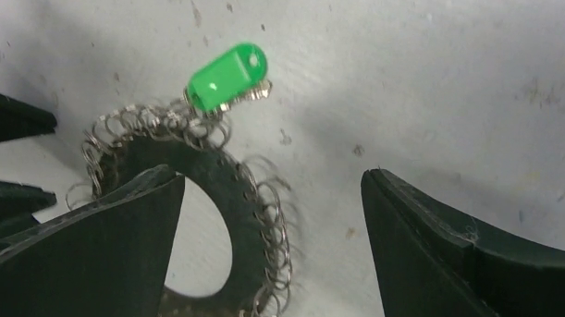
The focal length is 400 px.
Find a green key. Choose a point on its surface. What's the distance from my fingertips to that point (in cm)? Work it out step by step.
Where the fingertips would meet: at (270, 172), depth ≈ 14.9 cm
Green key: at (236, 70), depth ≈ 20.3 cm
Forward = object depth − fingertip depth = 20.3 − 14.9 = 5.4 cm
Right of the fingertips ≈ -1.8 cm
Down from the fingertips ≈ -4.5 cm
Distance = √(forward² + right² + down²) = √(5.4² + (-1.8)² + (-4.5)²) = 7.3 cm
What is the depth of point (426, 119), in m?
0.171
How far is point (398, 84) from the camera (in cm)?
17.4
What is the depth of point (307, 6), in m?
0.183
